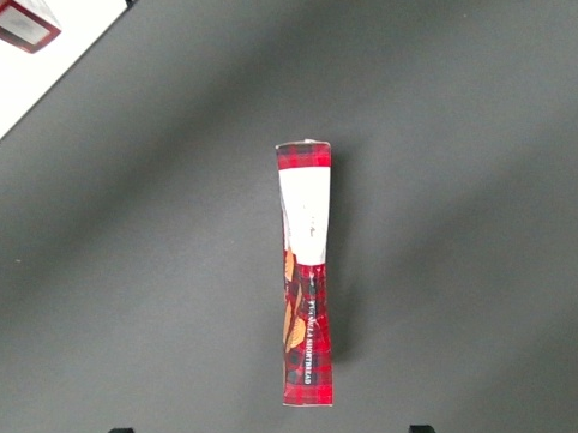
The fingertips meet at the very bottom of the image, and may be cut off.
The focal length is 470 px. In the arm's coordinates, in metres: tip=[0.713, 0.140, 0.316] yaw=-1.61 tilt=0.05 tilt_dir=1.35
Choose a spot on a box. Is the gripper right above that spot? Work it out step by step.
Box: pixel (307, 276)
Where the gripper would land: (298, 307)
Error right in the picture: about 0.007 m
Error up in the picture: about 0.025 m
Picture right, in the arm's axes = (cos(yaw), sin(yaw)) = (cos(-1.61), sin(-1.61)) = (-0.039, -0.999)
Picture up, in the arm's axes = (-sin(yaw), cos(yaw)) = (0.999, -0.039)
Move = error right * picture right + error up * picture up = 0.007 * (-0.039, -0.999) + 0.025 * (0.999, -0.039) = (0.025, -0.008) m
New position = tip + move = (0.713, 0.140) + (0.025, -0.008) = (0.738, 0.132) m
Length of the move = sqrt(0.025^2 + (-0.008)^2) = 0.026 m
Lined up (within 0.02 m)? 0.026 >= 0.02, so no
